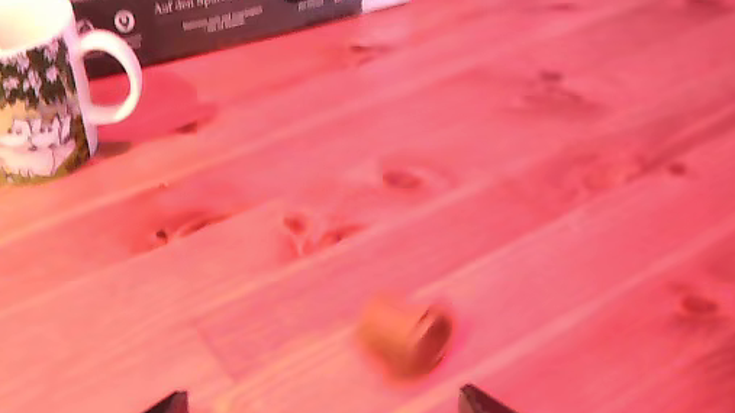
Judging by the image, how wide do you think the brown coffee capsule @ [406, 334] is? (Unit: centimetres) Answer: I'd say 3.8 cm.
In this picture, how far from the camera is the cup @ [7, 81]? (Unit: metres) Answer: Approximately 0.316 m.
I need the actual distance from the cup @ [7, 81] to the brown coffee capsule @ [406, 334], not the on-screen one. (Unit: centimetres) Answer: It comes to 22.3 cm.
